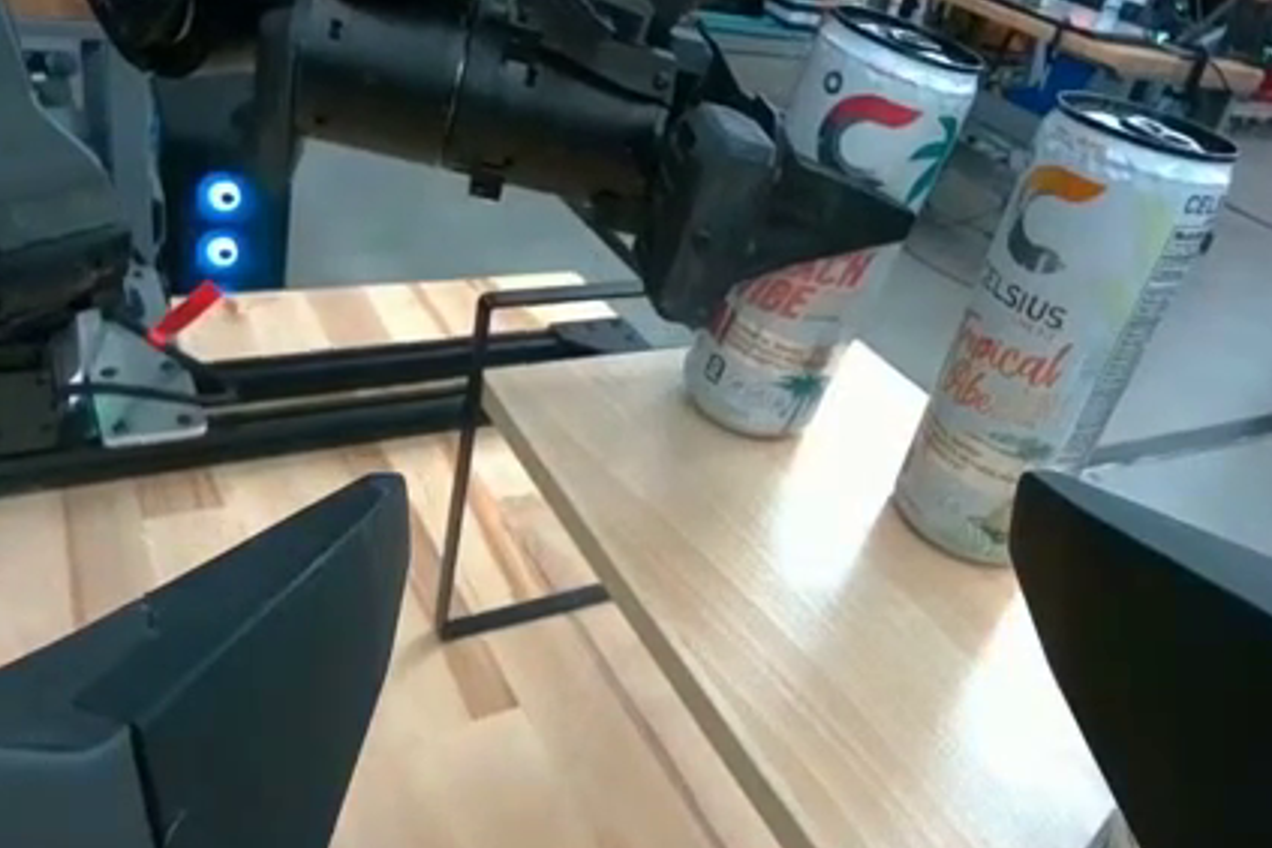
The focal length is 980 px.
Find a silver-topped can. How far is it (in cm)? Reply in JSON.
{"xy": [1105, 230], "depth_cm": 28.3}
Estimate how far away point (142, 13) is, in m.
0.297
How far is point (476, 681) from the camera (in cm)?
44.3
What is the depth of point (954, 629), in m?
0.316
